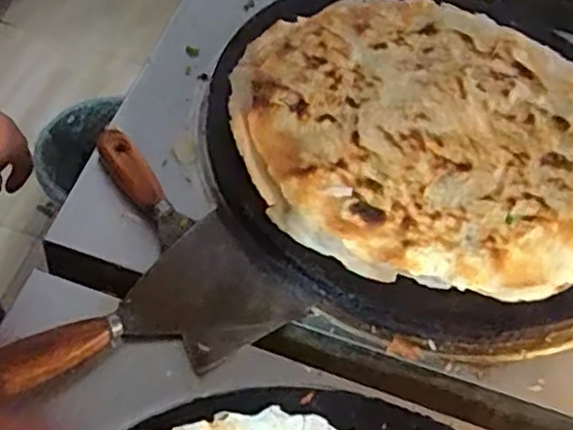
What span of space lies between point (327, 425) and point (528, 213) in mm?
245

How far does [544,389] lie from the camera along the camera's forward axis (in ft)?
1.689

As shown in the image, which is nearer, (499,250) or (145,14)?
(499,250)

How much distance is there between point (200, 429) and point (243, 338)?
9.2cm

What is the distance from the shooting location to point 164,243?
534 millimetres

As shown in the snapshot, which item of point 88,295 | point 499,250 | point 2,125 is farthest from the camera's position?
point 2,125

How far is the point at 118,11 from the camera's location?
1916 mm

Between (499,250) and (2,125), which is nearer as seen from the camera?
(499,250)

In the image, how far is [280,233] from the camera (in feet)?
1.724

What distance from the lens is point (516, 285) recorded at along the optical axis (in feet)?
1.648

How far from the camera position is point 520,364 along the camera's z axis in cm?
52.2

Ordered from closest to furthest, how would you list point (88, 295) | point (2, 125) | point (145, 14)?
point (88, 295)
point (2, 125)
point (145, 14)

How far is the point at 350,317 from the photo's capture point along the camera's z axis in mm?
515

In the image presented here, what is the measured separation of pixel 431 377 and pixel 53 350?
0.891 ft

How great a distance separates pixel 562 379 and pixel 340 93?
11.09 inches

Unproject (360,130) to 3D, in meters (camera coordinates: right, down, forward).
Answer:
(0.059, -0.069, 0.572)

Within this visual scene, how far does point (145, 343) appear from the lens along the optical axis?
0.467m

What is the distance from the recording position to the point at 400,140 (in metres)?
0.571

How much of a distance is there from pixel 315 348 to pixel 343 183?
128mm

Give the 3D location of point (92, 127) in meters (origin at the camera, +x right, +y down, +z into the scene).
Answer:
(-0.353, -0.159, 1.233)

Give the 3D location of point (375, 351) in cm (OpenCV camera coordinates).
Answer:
(6.4, 10.0, 51.3)

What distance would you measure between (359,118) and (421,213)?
0.327 feet

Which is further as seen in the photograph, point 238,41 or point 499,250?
point 238,41
